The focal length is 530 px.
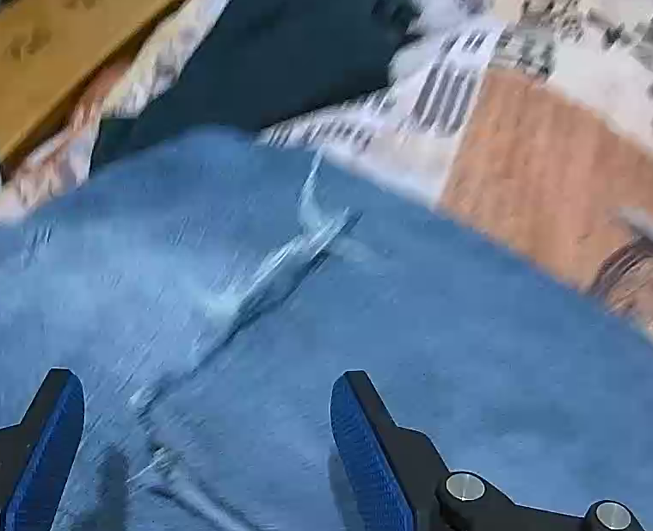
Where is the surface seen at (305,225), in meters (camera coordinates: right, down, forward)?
(-0.008, -0.016, 0.221)

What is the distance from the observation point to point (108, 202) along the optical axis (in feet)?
0.836

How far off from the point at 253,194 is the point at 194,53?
28.4cm

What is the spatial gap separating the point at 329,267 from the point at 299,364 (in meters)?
0.040

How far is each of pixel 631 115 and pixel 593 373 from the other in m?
0.206

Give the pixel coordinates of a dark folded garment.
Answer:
[280, 46]

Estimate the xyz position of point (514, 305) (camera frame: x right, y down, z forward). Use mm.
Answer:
(76, 16, 204)

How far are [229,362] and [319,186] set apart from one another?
0.335 ft

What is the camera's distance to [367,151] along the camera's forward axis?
270mm

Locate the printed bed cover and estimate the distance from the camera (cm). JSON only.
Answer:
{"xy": [650, 132], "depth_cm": 30.3}

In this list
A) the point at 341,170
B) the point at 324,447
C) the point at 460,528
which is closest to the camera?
the point at 460,528

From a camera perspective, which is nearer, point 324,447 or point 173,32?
point 324,447

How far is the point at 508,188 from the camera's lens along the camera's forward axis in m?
0.263

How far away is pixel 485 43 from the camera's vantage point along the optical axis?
333 millimetres

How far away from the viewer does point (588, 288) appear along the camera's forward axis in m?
0.241

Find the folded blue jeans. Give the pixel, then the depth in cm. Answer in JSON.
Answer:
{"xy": [306, 373], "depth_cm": 17.2}

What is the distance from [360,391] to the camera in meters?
0.108

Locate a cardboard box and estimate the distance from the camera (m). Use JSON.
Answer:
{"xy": [40, 54], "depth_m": 0.588}

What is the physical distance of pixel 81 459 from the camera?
138 mm

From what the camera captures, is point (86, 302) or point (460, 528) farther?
point (86, 302)

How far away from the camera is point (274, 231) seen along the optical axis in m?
0.220
